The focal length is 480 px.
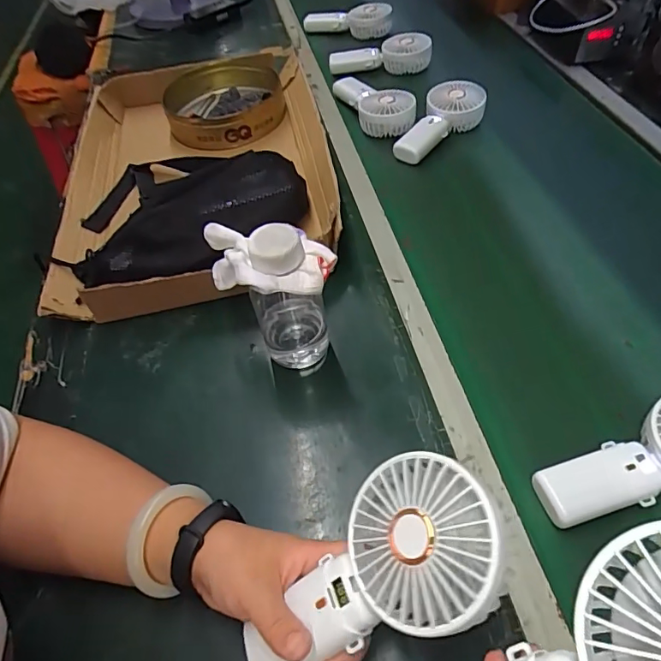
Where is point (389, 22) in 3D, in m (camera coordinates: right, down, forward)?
(0.115, -0.604, 0.940)

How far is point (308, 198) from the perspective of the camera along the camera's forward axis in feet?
2.041

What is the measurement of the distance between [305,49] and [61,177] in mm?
887

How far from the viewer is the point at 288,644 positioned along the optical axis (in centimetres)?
26.5

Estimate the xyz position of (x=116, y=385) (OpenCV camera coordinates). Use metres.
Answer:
(-0.214, 0.055, 0.481)

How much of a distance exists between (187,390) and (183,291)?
108 mm

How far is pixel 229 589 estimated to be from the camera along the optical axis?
0.291 m

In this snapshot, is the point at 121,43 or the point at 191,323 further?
the point at 121,43

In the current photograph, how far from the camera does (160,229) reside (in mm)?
545

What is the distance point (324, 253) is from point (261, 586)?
246 millimetres

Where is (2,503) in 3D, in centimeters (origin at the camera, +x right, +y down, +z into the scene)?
(-22.9, 12.1, 33.4)

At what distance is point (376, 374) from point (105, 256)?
13.12 inches

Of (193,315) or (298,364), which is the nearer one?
(298,364)

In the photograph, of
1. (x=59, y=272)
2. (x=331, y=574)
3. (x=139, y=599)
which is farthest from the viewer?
(x=59, y=272)

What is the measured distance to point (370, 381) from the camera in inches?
18.61

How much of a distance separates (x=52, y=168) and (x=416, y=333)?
1336mm

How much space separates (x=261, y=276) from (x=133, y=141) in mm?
639

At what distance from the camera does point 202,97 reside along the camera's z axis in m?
0.795

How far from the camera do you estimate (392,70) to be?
86.0 centimetres

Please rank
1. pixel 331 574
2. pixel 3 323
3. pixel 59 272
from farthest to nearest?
pixel 3 323
pixel 59 272
pixel 331 574

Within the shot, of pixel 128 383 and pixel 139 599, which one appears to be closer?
pixel 139 599

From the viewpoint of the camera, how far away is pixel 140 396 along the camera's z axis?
0.469 m

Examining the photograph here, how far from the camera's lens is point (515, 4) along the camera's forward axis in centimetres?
97.7
